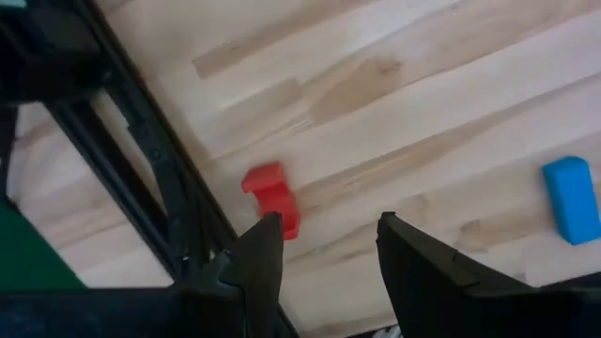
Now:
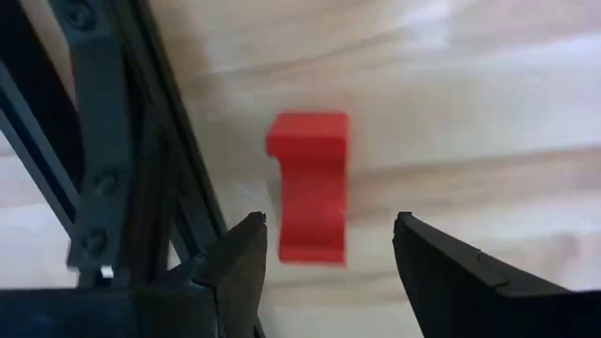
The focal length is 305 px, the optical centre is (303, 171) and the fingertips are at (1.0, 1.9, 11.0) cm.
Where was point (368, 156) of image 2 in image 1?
[298, 179]
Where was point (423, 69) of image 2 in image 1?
[307, 134]
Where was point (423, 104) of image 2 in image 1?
[314, 149]
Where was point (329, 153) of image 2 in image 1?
[278, 183]
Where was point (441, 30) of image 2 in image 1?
[308, 116]
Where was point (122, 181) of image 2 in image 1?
[184, 217]
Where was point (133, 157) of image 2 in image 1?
[186, 205]
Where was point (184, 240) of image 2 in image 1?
[216, 244]
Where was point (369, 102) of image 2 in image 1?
[289, 154]
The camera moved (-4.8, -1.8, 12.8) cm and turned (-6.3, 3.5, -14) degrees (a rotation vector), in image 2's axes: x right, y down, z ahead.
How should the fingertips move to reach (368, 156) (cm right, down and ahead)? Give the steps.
Same point in image 1: (298, 179)
Lens distortion: small
With the camera's turn undone = (298, 179) rotated by (6.3, -3.5, 14) degrees = (282, 142)
Disparity in x = 282 - 368 = -86 px
Pixels from centre = 282 - 303 = -21 px
Depth = (focal length * move right - pixels from centre * move ahead) / disparity = (305 * (-4.8) - (-21) * 12.8) / (-86) = (-1464 - (-268.8)) / (-86) = -1195.2 / (-86) = 13.9 cm
Right of the camera = (x - centre x) * depth / focal length = (368 - 303) * 13.9 / 305 = 3.0 cm
Down from the camera = (y - centre y) * depth / focal length = (156 - 171) * 13.9 / 305 = -0.7 cm
From the fingertips = (right, down, depth) - fingertips = (3.0, -0.7, 13.9) - (1.0, 1.9, 11.0) = (2.0, -2.6, 2.9) cm
Between the fingers? no
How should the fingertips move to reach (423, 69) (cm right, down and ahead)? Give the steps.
Same point in image 1: (307, 134)
Lens distortion: small
With the camera's turn undone = (307, 134) rotated by (6.3, -3.5, 14) degrees = (302, 100)
Disparity in x = 302 - 423 = -121 px
Pixels from centre = 302 - 303 = -1 px
Depth = (focal length * move right - pixels from centre * move ahead) / disparity = (305 * (-4.8) - (-1) * 12.8) / (-121) = (-1464 - (-12.8)) / (-121) = -1451.2 / (-121) = 12.0 cm
Right of the camera = (x - centre x) * depth / focal length = (423 - 303) * 12.0 / 305 = 4.7 cm
Down from the camera = (y - centre y) * depth / focal length = (69 - 171) * 12.0 / 305 = -4.0 cm
From the fingertips = (right, down, depth) - fingertips = (4.7, -4.0, 12.0) - (1.0, 1.9, 11.0) = (3.7, -5.9, 1.0) cm
Between the fingers? no
